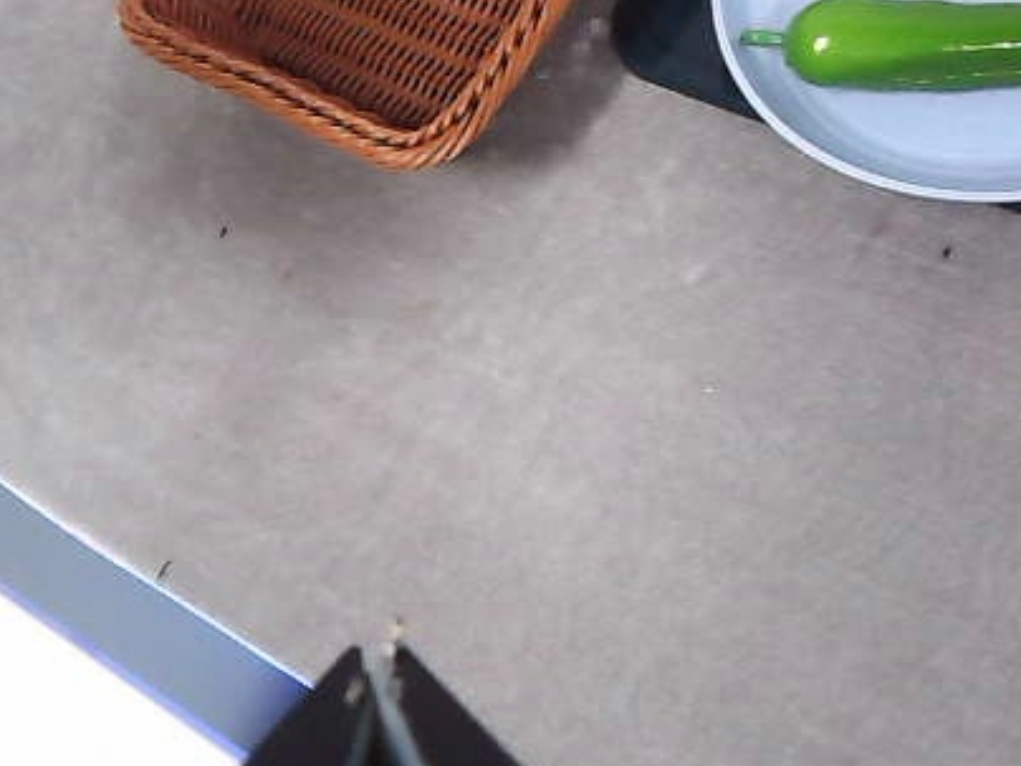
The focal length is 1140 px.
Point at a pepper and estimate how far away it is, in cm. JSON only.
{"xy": [842, 41], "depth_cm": 40.5}
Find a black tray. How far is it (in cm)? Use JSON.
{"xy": [663, 11], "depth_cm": 47.1}
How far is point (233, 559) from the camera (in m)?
0.482
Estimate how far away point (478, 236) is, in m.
0.480
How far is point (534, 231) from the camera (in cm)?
47.1
